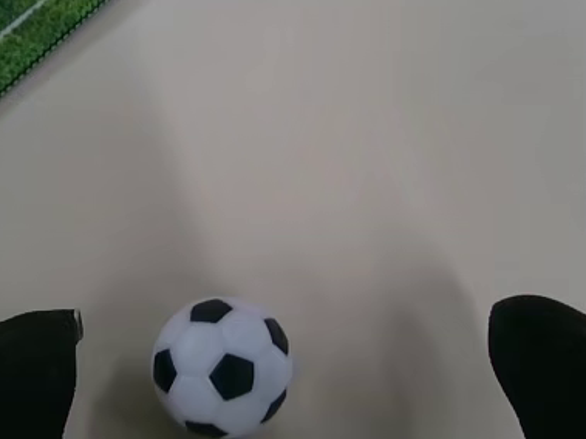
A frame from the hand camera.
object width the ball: 23 millimeters
